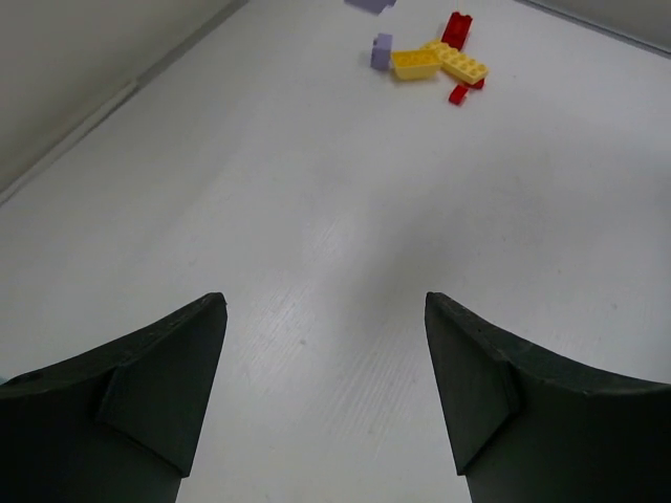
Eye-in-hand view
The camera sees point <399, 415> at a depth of 34.2 cm.
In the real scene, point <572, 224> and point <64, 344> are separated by 51.4 cm, point to point.
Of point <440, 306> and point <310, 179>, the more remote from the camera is point <310, 179>.
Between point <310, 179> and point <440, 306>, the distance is 34.3 cm.
